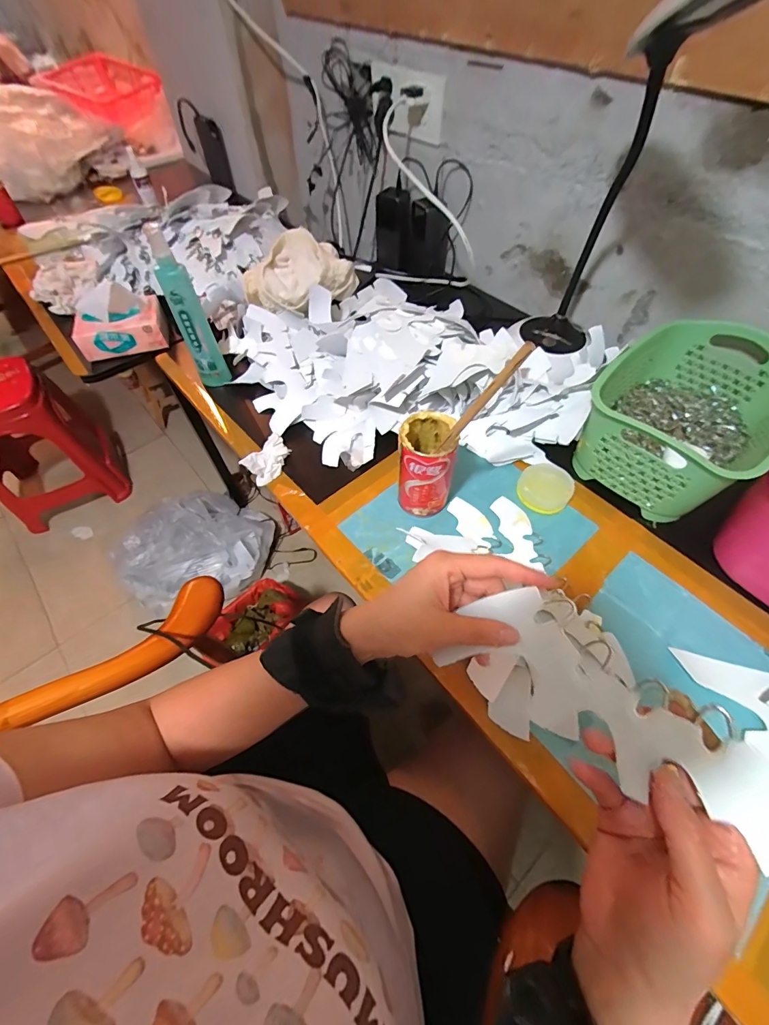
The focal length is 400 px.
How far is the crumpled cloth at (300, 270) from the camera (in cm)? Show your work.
Endpoints: (242, 277), (358, 278)
Physical span ≈ 20.6 cm
Span in the image = √((358 - 242)² + (278 - 277)²) = 116 px
Depth = focal length · physical span / span in the image = 400 · 20.6 / 116 = 71.0 cm
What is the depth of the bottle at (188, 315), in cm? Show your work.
Endpoints: (148, 222), (221, 386)
Physical span ≈ 26.6 cm
Span in the image = √((221 - 148)² + (386 - 222)²) = 180 px
Depth = focal length · physical span / span in the image = 400 · 26.6 / 180 = 59.1 cm
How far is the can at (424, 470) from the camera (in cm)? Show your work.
Endpoints: (427, 410), (427, 517)
Physical span ≈ 12.8 cm
Span in the image = 517 - 410 = 107 px
Depth = focal length · physical span / span in the image = 400 · 12.8 / 107 = 47.9 cm
